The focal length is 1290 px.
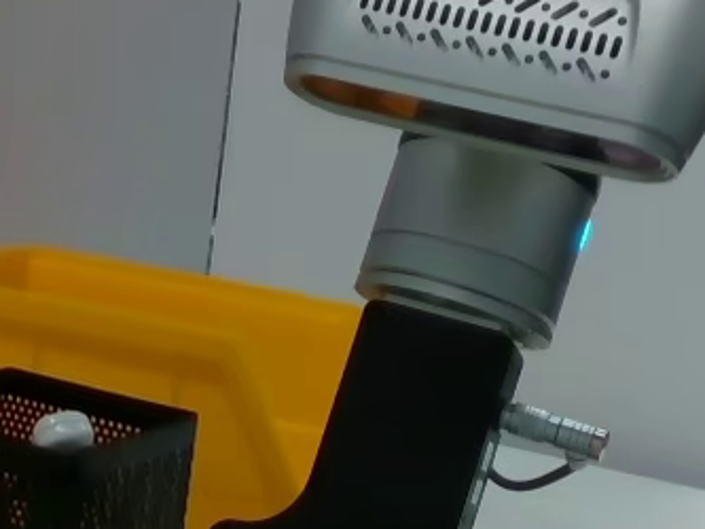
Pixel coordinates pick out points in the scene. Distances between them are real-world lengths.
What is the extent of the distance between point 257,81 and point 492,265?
2.300ft

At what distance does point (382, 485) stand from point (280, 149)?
693mm

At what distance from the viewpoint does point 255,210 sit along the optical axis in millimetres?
986

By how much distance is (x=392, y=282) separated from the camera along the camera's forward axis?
0.303 metres

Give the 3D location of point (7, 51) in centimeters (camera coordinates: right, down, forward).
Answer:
(-19.5, -12.0, 73.4)

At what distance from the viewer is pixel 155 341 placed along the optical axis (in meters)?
0.477

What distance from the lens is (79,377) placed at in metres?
0.494

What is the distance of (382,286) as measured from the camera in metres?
0.306

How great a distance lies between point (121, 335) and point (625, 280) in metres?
0.505

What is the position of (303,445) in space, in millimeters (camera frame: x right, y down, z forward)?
(-22, 84, 591)

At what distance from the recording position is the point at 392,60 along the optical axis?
0.276m

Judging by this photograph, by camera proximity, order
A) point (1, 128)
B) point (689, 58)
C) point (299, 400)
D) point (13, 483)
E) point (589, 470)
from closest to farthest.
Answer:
1. point (689, 58)
2. point (13, 483)
3. point (299, 400)
4. point (1, 128)
5. point (589, 470)

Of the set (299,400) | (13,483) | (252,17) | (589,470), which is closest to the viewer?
(13,483)

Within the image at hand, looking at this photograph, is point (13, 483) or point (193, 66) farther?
point (193, 66)

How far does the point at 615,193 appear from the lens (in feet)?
2.957

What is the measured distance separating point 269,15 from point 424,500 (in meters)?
0.717

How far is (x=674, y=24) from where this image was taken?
26.4cm

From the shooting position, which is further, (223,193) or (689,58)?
(223,193)

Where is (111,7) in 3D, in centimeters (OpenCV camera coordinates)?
(-15.2, -16.1, 82.1)

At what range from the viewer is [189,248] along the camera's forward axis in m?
0.966

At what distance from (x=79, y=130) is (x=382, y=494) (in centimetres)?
55.8

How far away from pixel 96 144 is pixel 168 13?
0.380 ft
